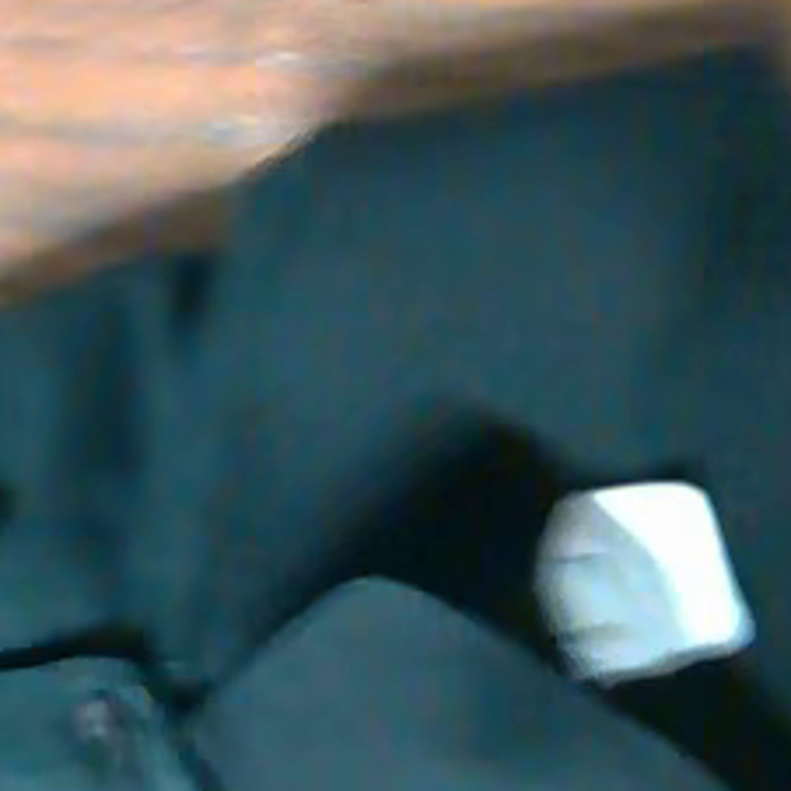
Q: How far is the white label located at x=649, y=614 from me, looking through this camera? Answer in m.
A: Approx. 0.184 metres
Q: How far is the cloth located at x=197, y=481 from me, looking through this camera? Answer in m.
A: Approx. 0.182 metres
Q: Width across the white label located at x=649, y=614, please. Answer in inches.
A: Approx. 1.2 inches
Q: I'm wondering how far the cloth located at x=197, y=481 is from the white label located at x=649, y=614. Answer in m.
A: Approx. 0.076 metres
